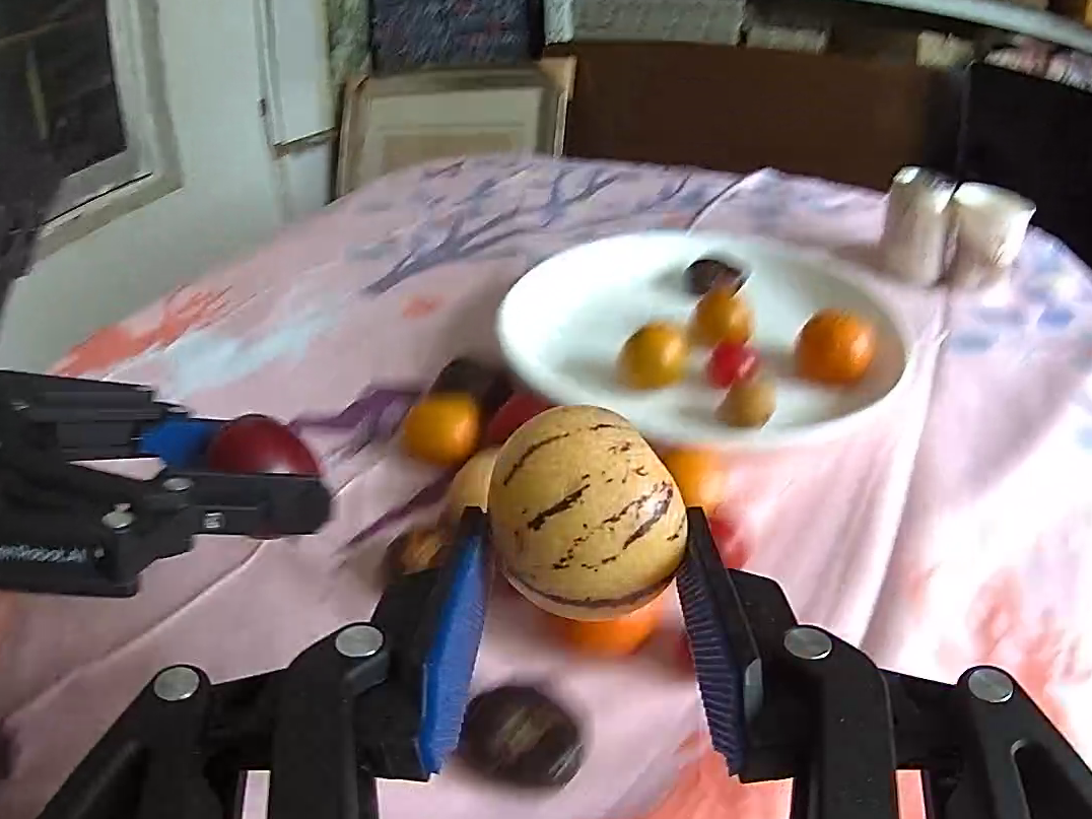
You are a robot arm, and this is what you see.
Prompt: If a hook dragged the large orange near (837, 341) horizontally until it reached the nearer side edge of the picture, would it move right or left?
Response: right

Prompt: Which direction should the large orange near (837, 341) be pushed, away from the camera or toward the camera, so it ends up the same distance from the lens as the round brownish fruit near (590, 520)?
Response: toward the camera

Prompt: Rejecting the object shown higher in the frame, which of the large orange near (837, 341) or the round brownish fruit near (590, 520) would be chosen?
Response: the round brownish fruit

Prompt: If you stuck a marker halfway between the large orange near (837, 341) and the round brownish fruit near (590, 520), which side of the marker would the round brownish fruit near (590, 520) be on, left or right?
Response: left

Prompt: If you ran a tape measure from the lens to each object, which of the round brownish fruit near (590, 520) or the large orange near (837, 341) would give the larger reading?
Response: the large orange

